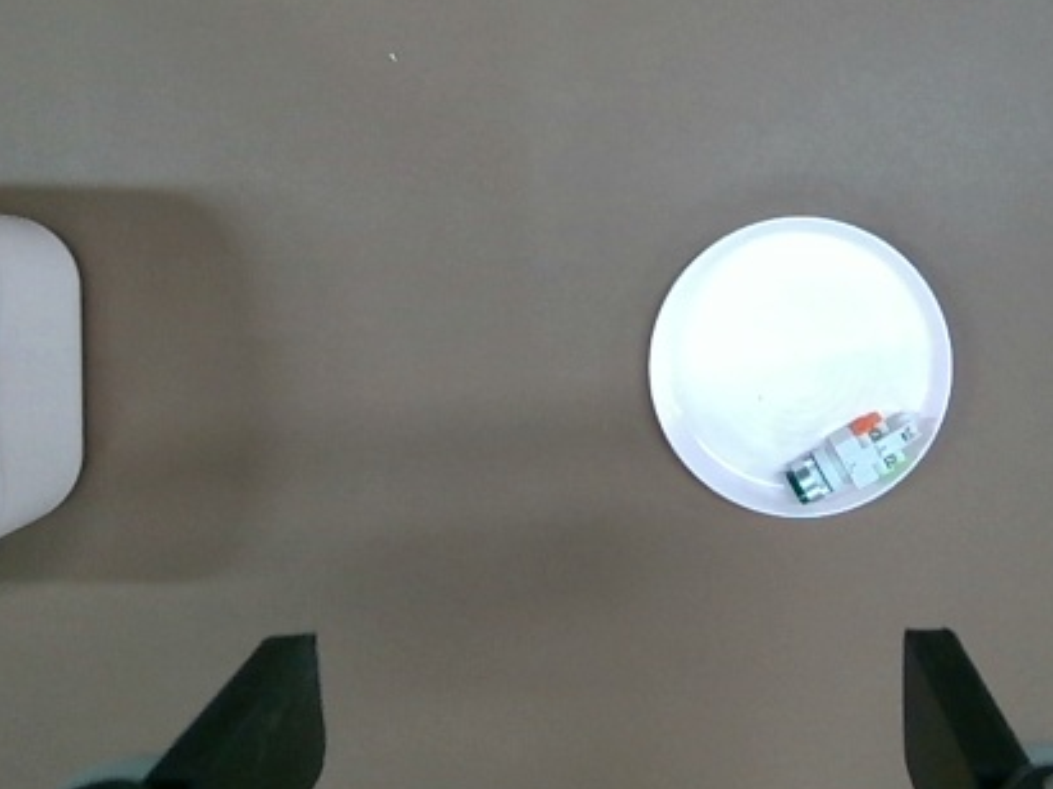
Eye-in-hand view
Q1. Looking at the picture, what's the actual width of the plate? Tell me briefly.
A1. Side to side, the width of the plate is about 186 mm.

